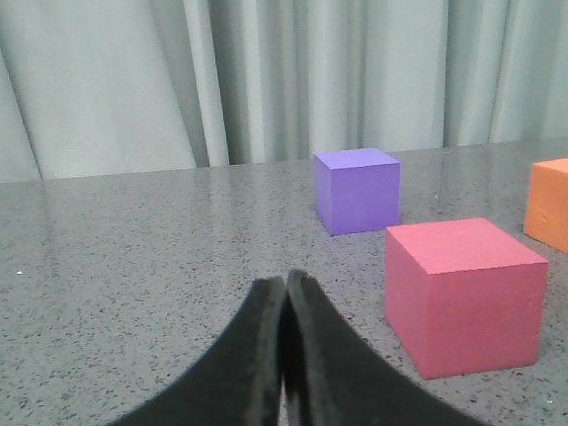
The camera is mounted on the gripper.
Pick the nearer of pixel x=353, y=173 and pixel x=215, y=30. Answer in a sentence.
When pixel x=353, y=173 and pixel x=215, y=30 are compared by distance to the camera, the closer is pixel x=353, y=173.
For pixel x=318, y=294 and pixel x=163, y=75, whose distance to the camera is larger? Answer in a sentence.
Ranking pixel x=318, y=294 and pixel x=163, y=75 by depth, the farther comes out as pixel x=163, y=75.
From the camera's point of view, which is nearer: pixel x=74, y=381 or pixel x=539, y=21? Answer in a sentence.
Pixel x=74, y=381 and pixel x=539, y=21 differ in depth, and the closer of them is pixel x=74, y=381.
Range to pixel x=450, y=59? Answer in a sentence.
Measured from the camera, pixel x=450, y=59 is 67.1 centimetres away.
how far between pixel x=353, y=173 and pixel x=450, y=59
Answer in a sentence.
Measured in 3D, the distance from pixel x=353, y=173 to pixel x=450, y=59 is 37.0 centimetres.
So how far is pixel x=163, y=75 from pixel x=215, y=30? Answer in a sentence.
The 3D distance between pixel x=163, y=75 and pixel x=215, y=30 comes to 8.9 centimetres.
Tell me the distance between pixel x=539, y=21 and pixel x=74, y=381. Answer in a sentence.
The straight-line distance between pixel x=539, y=21 and pixel x=74, y=381 is 69.6 centimetres.
